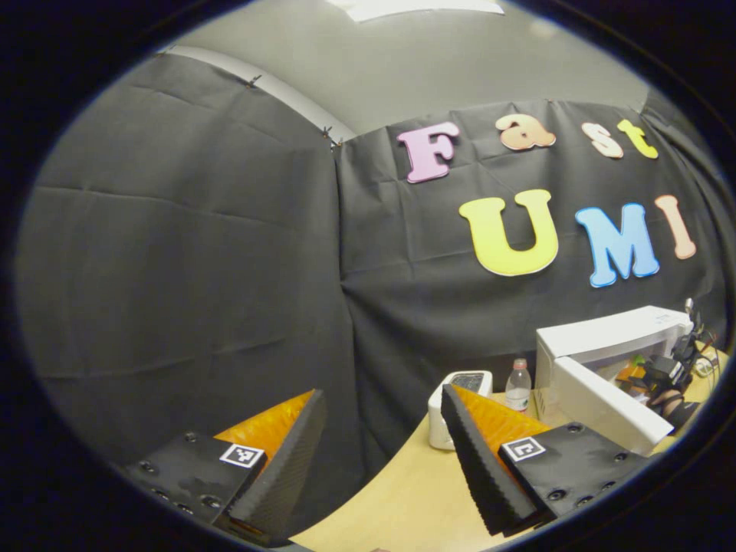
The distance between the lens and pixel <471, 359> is 74.7 cm.
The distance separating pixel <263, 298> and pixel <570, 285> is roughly 97.0 cm.
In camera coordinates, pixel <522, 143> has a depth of 74.3 cm.
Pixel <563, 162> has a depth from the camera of 64.2 cm.
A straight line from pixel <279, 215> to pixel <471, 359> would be 86.0 cm long.
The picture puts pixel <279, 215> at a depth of 75.8 cm.
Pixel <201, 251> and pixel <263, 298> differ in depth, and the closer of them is pixel <201, 251>.
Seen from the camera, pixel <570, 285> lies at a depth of 61.7 cm.
